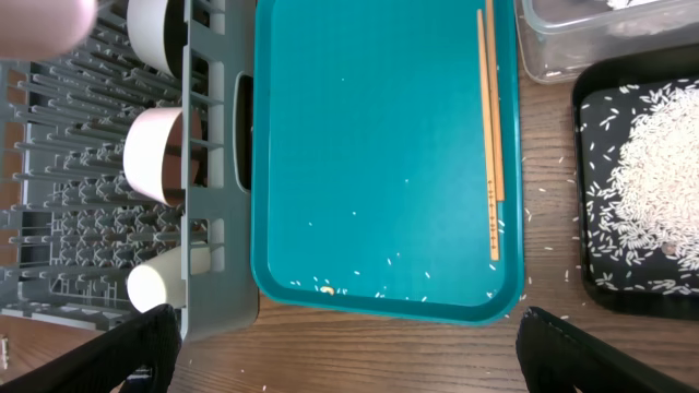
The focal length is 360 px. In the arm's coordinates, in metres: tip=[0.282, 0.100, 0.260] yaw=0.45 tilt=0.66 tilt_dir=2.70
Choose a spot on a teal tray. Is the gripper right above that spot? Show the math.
Teal tray: at (369, 205)
Spot straight below the gripper: (470, 250)
Error right in the image ~ -0.103 m
Error up in the image ~ 0.043 m
Image right, in the arm's axes = (cos(yaw), sin(yaw)) = (cos(0.45), sin(0.45)) = (0.900, 0.435)
Image up, in the arm's axes = (-sin(yaw), cos(yaw)) = (-0.435, 0.900)
Move = error right * image right + error up * image up = -0.103 * (0.900, 0.435) + 0.043 * (-0.435, 0.900) = (-0.111, -0.006) m
Target = tip + move = (0.282, 0.100) + (-0.111, -0.006) = (0.171, 0.094) m
Length of the move = sqrt((-0.111)**2 + (-0.006)**2) = 0.111 m
Lined up (within 0.02 m)? 0.111 >= 0.02, so no
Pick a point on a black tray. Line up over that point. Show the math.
Black tray: at (649, 69)
Spot straight below the gripper: (470, 250)
Error right in the image ~ 0.134 m
Error up in the image ~ 0.145 m
Image right, in the arm's axes = (cos(yaw), sin(yaw)) = (cos(0.45), sin(0.45)) = (0.900, 0.435)
Image up, in the arm's axes = (-sin(yaw), cos(yaw)) = (-0.435, 0.900)
Move = error right * image right + error up * image up = 0.134 * (0.900, 0.435) + 0.145 * (-0.435, 0.900) = (0.058, 0.189) m
Target = tip + move = (0.282, 0.100) + (0.058, 0.189) = (0.340, 0.289) m
Length of the move = sqrt(0.058**2 + 0.189**2) = 0.198 m
Lined up already (within 0.02 m)? 0.198 >= 0.02, so no
